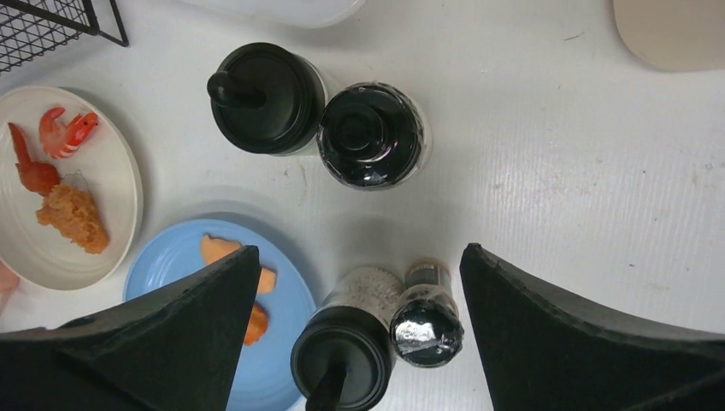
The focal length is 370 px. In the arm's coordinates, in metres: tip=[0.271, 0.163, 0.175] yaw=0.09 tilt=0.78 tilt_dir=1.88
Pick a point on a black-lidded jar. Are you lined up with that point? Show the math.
Black-lidded jar: pixel (374, 136)
Going straight down, the gripper lands at: (402, 207)
Offset right in the image ≈ 0.001 m
Offset up in the image ≈ 0.048 m
Image right, in the arm's axes = (cos(yaw), sin(yaw)) = (cos(0.09), sin(0.09)) = (0.996, 0.090)
Image up, in the arm's axes = (-sin(yaw), cos(yaw)) = (-0.090, 0.996)
Move = offset right × image right + offset up × image up = 0.001 × (0.996, 0.090) + 0.048 × (-0.090, 0.996) = (-0.003, 0.048) m
Target = tip + move = (0.271, 0.163) + (-0.003, 0.048) = (0.268, 0.211) m
Length of the move = √((-0.003)² + 0.048²) = 0.048 m
Lined up (within 0.02 m)? 0.048 ≥ 0.02, so no
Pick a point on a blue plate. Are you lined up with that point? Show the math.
Blue plate: pixel (265, 391)
Going straight down, the gripper lands at: (402, 207)
Offset right in the image ≈ -0.128 m
Offset up in the image ≈ -0.179 m
Image right, in the arm's axes = (cos(yaw), sin(yaw)) = (cos(0.09), sin(0.09)) = (0.996, 0.090)
Image up, in the arm's axes = (-sin(yaw), cos(yaw)) = (-0.090, 0.996)
Move = offset right × image right + offset up × image up = -0.128 × (0.996, 0.090) + (-0.179) × (-0.090, 0.996) = (-0.111, -0.190) m
Target = tip + move = (0.271, 0.163) + (-0.111, -0.190) = (0.160, -0.027) m
Length of the move = √((-0.111)² + (-0.190)²) = 0.220 m
Lined up (within 0.02 m)? 0.220 ≥ 0.02, so no
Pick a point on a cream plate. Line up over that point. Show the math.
Cream plate: pixel (38, 254)
Going straight down, the gripper lands at: (402, 207)
Offset right in the image ≈ -0.380 m
Offset up in the image ≈ -0.058 m
Image right, in the arm's axes = (cos(yaw), sin(yaw)) = (cos(0.09), sin(0.09)) = (0.996, 0.090)
Image up, in the arm's axes = (-sin(yaw), cos(yaw)) = (-0.090, 0.996)
Move = offset right × image right + offset up × image up = -0.380 × (0.996, 0.090) + (-0.058) × (-0.090, 0.996) = (-0.373, -0.092) m
Target = tip + move = (0.271, 0.163) + (-0.373, -0.092) = (-0.102, 0.071) m
Length of the move = √((-0.373)² + (-0.092)²) = 0.384 m
Lined up to begin with (within 0.02 m)? 0.384 ≥ 0.02, so no
